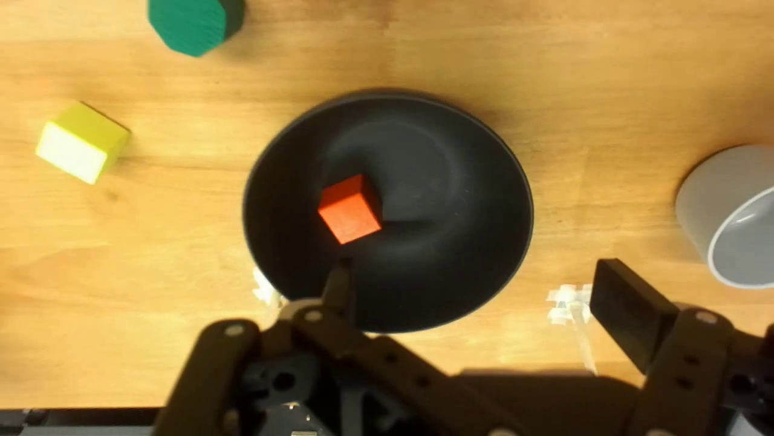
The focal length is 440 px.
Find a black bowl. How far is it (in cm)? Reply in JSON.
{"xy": [441, 182], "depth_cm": 31.1}
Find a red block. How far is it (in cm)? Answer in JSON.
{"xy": [350, 213], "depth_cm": 28.3}
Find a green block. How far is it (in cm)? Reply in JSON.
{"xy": [191, 24], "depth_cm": 22.1}
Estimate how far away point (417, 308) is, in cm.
30.7
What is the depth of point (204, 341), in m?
0.103
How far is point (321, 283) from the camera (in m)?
0.312
